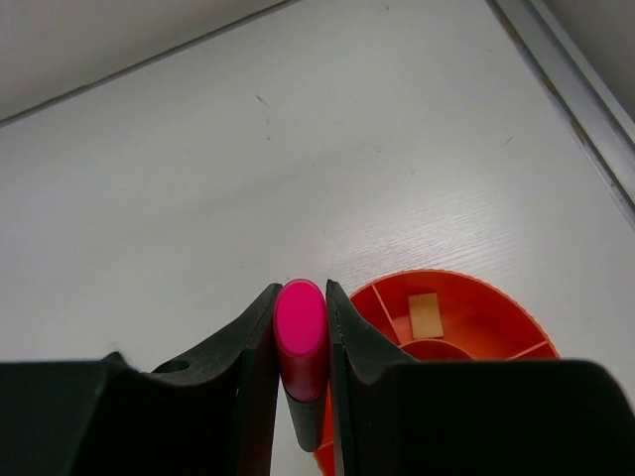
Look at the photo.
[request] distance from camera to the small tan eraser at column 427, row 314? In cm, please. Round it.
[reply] 28 centimeters
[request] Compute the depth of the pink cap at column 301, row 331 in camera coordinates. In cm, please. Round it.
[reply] 10 centimeters
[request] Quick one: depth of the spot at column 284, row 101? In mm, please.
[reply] 423 millimeters
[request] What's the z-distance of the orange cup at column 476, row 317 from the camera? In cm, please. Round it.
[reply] 29 centimeters
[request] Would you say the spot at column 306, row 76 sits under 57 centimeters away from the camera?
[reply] Yes
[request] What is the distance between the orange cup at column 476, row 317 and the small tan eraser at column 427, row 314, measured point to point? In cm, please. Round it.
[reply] 4 centimeters
